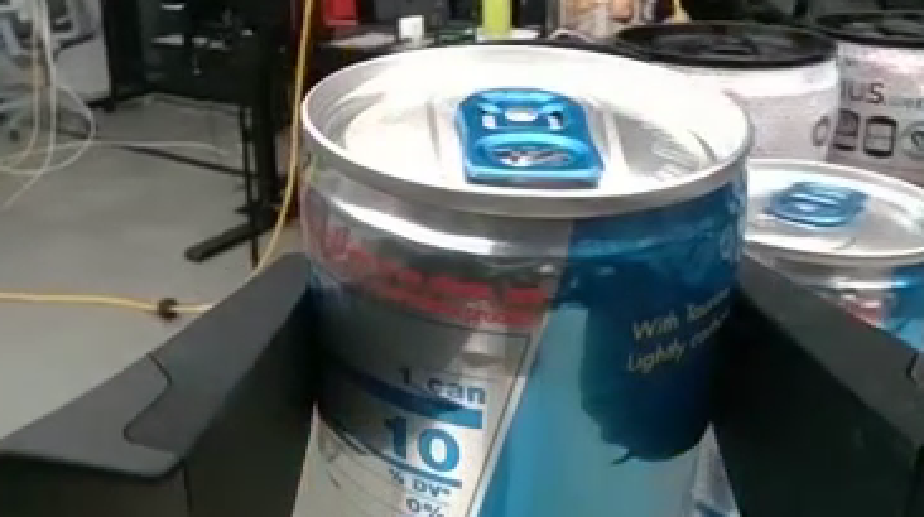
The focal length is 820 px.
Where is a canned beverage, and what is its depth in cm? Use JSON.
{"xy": [521, 197], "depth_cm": 7.6}
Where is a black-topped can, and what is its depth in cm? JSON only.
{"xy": [768, 64], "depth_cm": 18.9}
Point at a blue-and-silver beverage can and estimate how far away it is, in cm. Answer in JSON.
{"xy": [847, 228], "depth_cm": 15.2}
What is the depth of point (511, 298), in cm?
7.7
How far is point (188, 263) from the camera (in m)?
2.754
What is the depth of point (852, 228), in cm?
15.2
